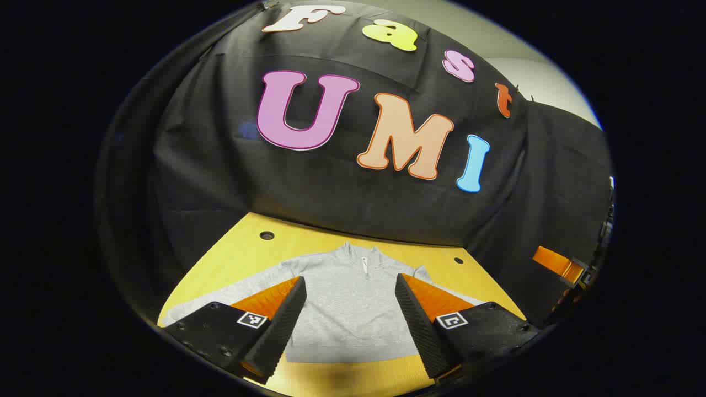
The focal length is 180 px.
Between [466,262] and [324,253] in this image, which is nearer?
[324,253]

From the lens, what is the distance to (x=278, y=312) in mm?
78

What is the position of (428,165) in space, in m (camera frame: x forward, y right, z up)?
(0.576, 0.266, 0.153)

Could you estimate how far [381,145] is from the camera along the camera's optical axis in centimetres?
53.6

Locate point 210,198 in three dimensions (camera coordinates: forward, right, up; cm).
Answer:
(51.7, -54.9, 1.8)

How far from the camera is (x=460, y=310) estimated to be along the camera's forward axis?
0.071m

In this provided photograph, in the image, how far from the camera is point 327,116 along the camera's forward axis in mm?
476

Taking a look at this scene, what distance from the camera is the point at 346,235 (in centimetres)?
67.3

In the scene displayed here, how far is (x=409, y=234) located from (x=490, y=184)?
46.4cm

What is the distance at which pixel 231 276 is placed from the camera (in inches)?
13.12

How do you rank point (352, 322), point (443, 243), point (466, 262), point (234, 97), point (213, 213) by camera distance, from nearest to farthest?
point (352, 322) < point (234, 97) < point (213, 213) < point (466, 262) < point (443, 243)

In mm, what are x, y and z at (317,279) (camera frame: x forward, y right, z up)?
(415, -94, -228)

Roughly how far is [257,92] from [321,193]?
470mm

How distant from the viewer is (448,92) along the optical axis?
1.518 feet

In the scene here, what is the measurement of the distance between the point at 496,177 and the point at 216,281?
43.34 inches

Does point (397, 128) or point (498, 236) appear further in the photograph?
point (498, 236)

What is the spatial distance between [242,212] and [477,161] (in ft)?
3.238

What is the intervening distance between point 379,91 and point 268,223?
65.2 cm

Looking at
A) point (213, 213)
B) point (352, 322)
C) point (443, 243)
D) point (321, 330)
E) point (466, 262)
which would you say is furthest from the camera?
point (443, 243)

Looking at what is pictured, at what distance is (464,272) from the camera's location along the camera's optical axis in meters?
0.566

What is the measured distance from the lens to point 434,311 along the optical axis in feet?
0.255

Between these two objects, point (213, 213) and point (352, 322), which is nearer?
point (352, 322)

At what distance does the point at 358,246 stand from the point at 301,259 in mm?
214
